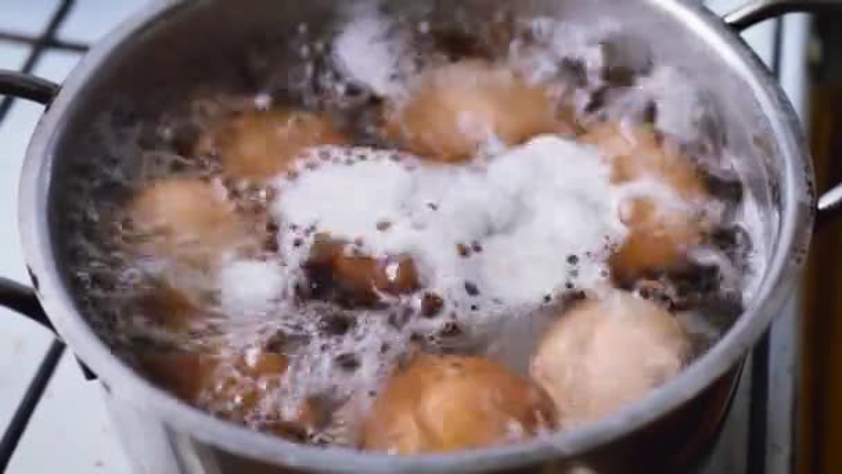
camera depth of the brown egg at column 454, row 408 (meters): 0.501
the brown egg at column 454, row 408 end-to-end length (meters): 0.052
